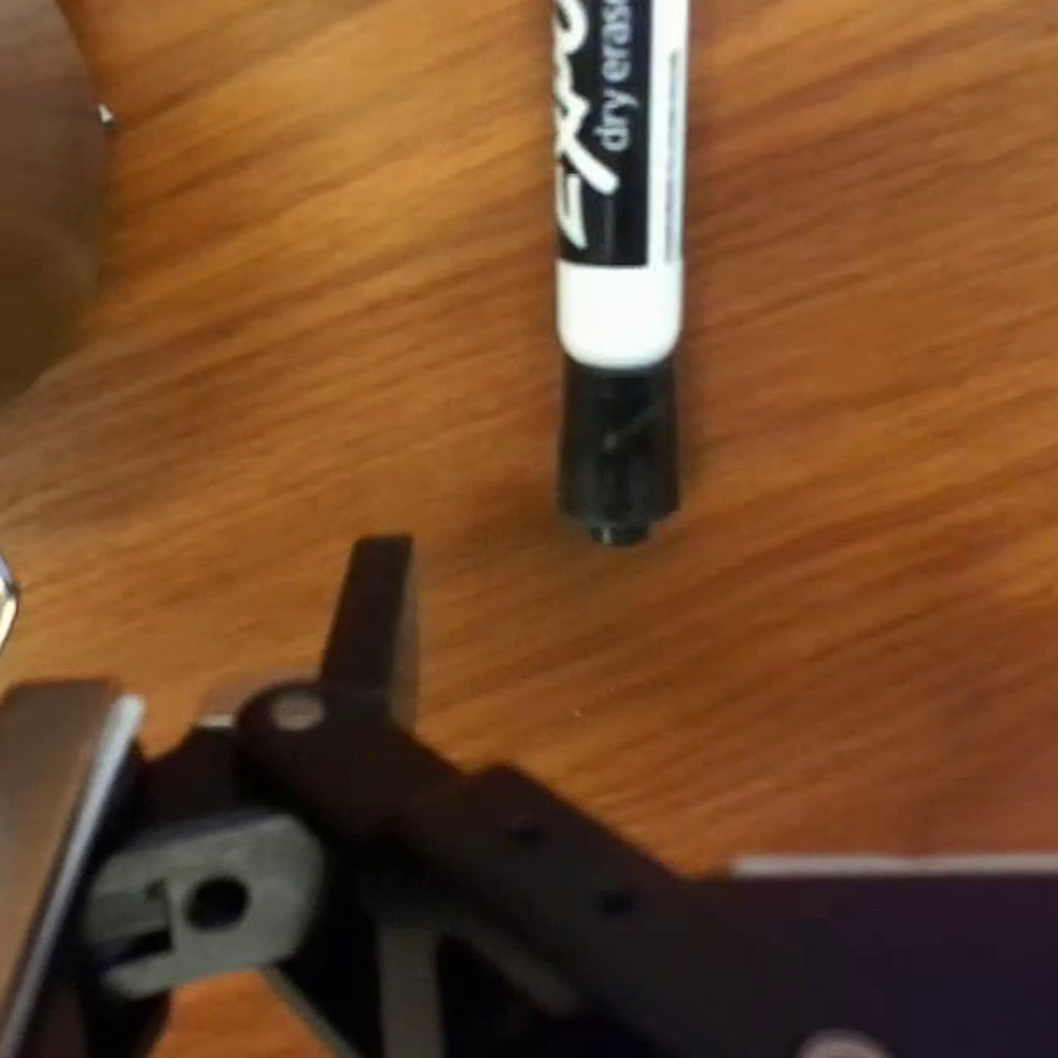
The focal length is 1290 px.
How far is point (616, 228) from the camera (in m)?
0.179
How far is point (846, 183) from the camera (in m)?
0.188
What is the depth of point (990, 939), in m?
0.088
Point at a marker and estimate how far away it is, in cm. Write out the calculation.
Position in the image: (621, 109)
Opposite edges: (553, 168), (685, 170)
Span in pixels = sqrt((685 - 553)^2 + (170 - 168)^2) = 132 px
True span ≈ 1.8 cm
Distance from the camera = focal length * true span / span in pixels = 1290 * 1.8 / 132 = 17.6 cm
